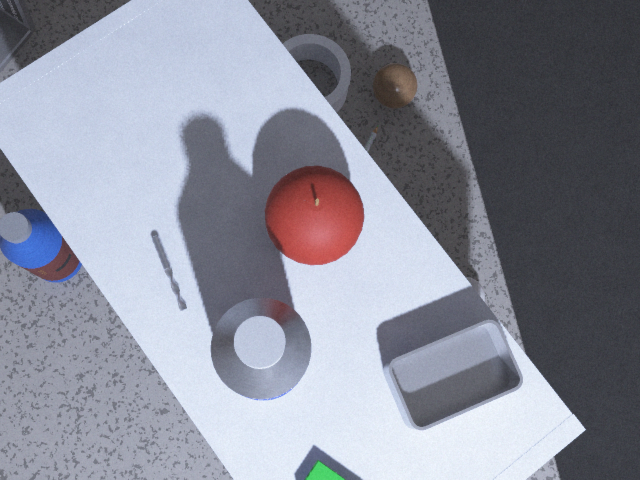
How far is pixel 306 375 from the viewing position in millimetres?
613

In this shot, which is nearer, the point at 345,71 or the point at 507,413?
the point at 507,413

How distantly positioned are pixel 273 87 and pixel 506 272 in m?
1.335

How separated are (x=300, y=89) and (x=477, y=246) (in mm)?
430

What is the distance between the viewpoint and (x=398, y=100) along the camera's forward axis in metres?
0.999

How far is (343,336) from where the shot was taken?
2.036ft

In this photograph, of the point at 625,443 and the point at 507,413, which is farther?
the point at 625,443

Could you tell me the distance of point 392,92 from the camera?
3.255ft

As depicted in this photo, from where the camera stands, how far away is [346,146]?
653mm

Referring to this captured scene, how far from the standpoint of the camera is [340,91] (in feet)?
3.249

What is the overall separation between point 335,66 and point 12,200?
0.438 metres

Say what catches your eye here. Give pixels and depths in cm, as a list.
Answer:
- bottle (37, 245): 84.2 cm

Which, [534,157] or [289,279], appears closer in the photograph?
[289,279]

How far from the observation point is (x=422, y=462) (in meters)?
0.604

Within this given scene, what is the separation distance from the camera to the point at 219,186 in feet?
2.100

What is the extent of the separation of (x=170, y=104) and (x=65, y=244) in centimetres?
31.4

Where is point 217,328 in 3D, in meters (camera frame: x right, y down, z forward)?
(-0.065, 0.056, 0.508)

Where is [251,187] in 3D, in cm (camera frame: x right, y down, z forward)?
(-5.5, -4.2, 64.1)
